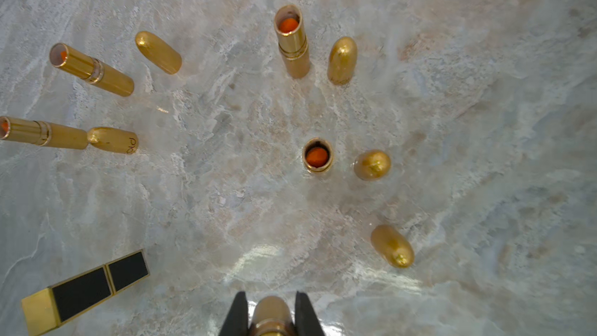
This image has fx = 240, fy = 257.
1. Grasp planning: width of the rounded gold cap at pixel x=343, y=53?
1.8 centimeters
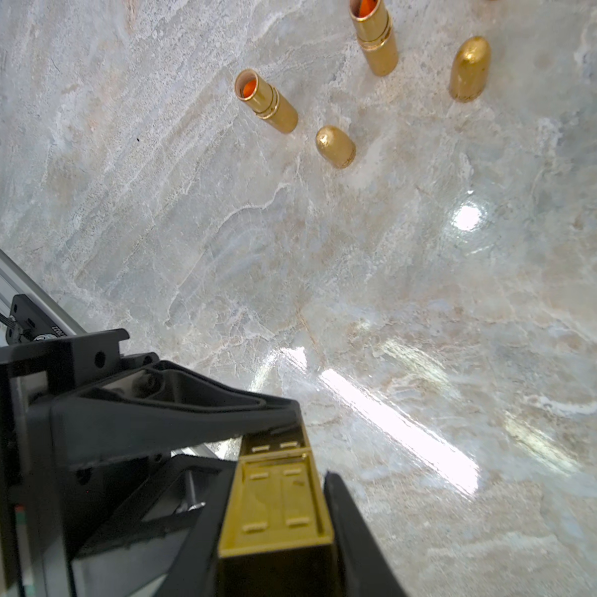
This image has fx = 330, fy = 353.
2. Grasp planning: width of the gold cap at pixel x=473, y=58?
1.9 centimeters
